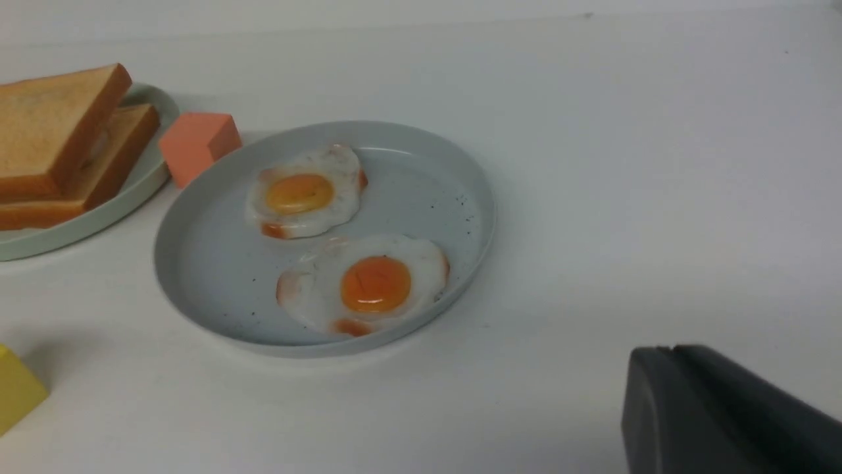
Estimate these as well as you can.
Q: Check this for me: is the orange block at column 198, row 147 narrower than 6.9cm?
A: Yes.
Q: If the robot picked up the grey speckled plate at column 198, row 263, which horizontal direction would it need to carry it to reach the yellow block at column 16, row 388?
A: left
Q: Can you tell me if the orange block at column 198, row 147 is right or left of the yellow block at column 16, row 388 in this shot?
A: right
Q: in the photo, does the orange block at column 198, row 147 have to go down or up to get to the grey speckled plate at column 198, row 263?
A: down
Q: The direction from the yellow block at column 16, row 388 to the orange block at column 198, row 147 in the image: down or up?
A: up
